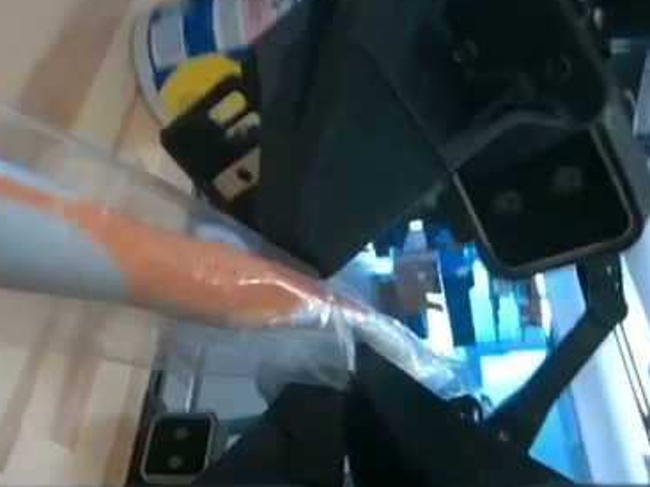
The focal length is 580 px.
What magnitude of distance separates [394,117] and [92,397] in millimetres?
291

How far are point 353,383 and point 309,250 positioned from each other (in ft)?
0.072

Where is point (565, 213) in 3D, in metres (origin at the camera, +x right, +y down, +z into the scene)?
(0.071, -0.009, 0.174)

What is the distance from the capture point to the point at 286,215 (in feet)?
0.308

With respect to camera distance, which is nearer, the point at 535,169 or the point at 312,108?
the point at 312,108

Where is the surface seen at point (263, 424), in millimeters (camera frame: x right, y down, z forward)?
(-8, 23, 71)

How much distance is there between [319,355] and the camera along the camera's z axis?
0.287 feet

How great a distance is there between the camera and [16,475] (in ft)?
0.865

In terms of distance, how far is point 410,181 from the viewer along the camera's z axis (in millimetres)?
108

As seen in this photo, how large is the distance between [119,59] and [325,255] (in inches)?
14.97

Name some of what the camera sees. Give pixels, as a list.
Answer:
- clear crinkly wrap (77, 241)

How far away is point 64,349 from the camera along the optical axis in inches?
12.22

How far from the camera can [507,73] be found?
0.404 ft

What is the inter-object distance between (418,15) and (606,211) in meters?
0.090

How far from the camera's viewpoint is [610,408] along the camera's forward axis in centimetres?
428.1

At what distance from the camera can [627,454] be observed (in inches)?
162.05

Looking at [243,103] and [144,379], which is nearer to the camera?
[243,103]

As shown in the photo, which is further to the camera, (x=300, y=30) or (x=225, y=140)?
(x=225, y=140)
